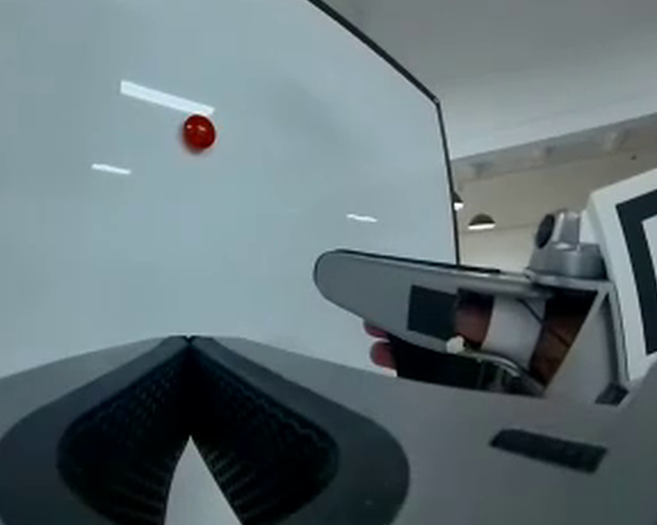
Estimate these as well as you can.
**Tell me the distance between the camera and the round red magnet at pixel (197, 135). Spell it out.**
twenty-five centimetres

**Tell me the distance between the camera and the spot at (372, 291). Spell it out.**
eighteen centimetres

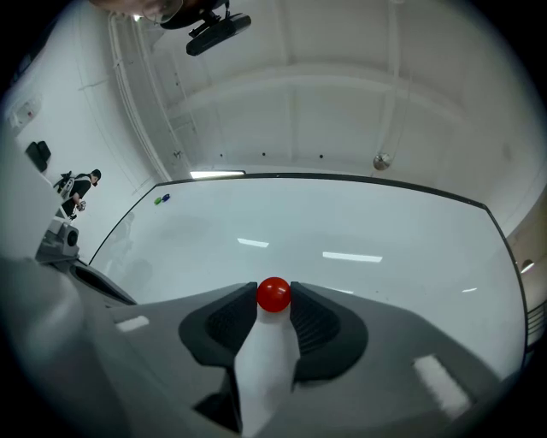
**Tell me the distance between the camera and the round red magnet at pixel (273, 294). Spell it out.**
ten centimetres

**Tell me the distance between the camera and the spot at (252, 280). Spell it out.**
thirteen centimetres

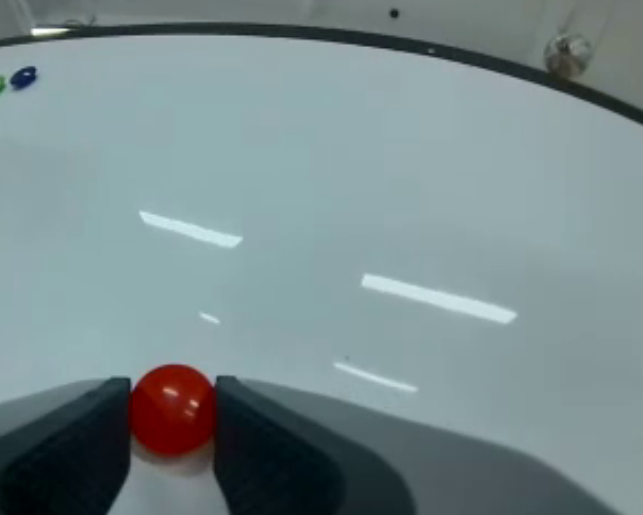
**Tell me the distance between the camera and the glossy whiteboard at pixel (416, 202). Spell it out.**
sixteen centimetres

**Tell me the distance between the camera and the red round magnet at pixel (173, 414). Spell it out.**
ten centimetres

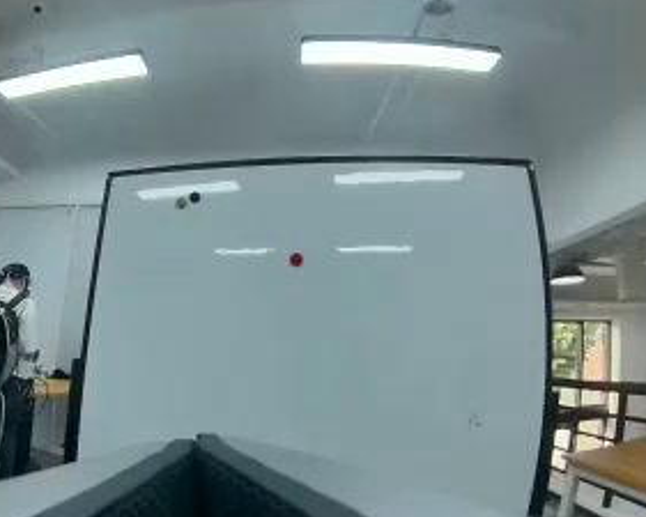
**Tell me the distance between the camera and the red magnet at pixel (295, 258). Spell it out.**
eighty-four centimetres

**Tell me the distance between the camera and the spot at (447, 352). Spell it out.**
eighty-one centimetres

